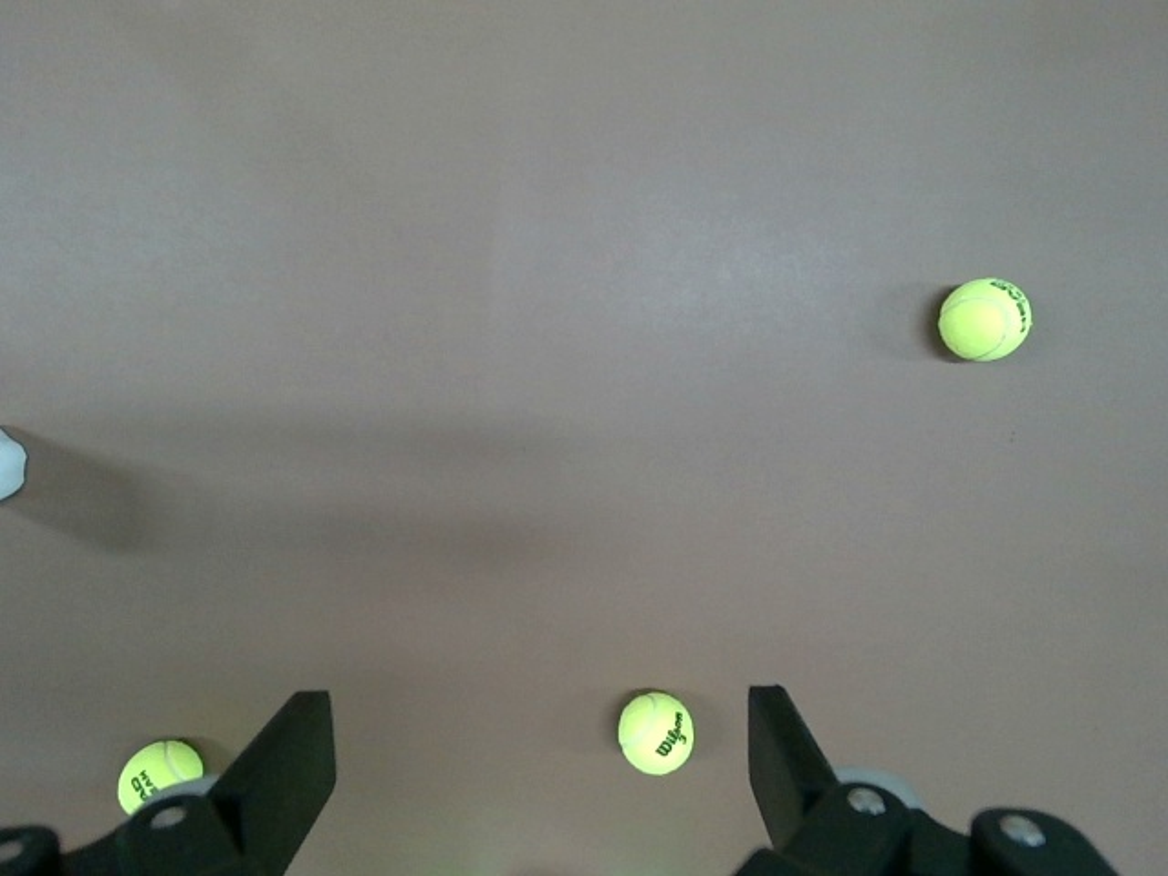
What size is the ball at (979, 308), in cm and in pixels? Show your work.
Real span ~ 6.4 cm
Edges: (967, 283), (1002, 355)
Apparent span = sqrt((1002 - 967)**2 + (355 - 283)**2) = 80 px
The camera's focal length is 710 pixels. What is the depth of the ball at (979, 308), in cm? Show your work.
Depth = focal length * real span / apparent span = 710 * 6.4 / 80 = 56.8 cm
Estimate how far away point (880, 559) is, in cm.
64.0
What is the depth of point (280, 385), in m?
0.625
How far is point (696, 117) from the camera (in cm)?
58.3
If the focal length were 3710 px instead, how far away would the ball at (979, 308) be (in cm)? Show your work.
Depth = focal length * real span / apparent span = 3710 * 6.4 / 80 = 296.8 cm
